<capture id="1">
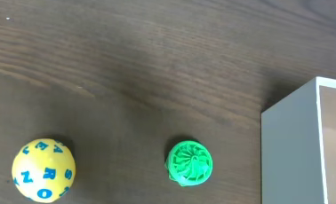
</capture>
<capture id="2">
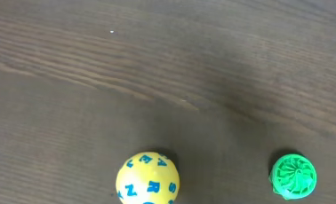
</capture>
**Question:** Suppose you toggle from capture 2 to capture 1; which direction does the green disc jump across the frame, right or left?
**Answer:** left

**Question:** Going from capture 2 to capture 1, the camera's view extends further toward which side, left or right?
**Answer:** right

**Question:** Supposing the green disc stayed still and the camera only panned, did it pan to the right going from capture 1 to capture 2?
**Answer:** no

